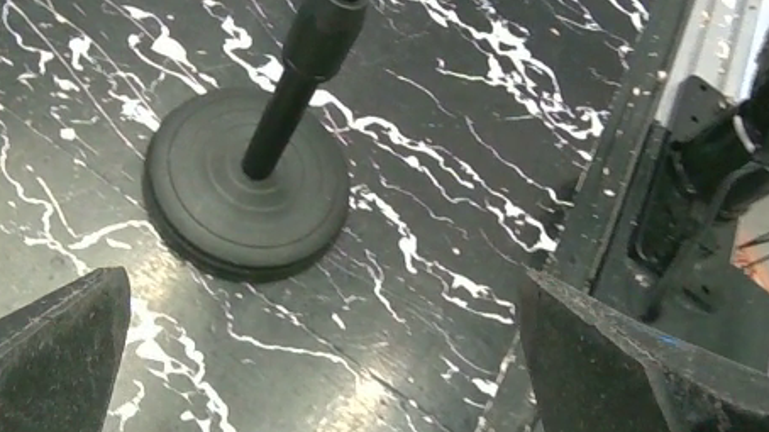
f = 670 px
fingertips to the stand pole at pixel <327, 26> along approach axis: 11.6 centimeters
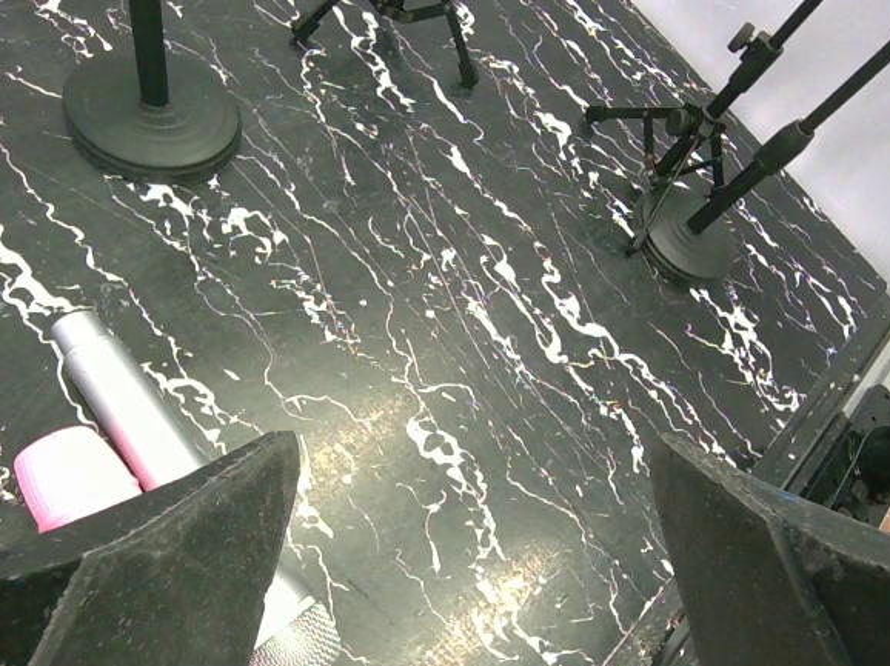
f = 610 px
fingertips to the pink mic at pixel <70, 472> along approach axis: 6.4 centimeters
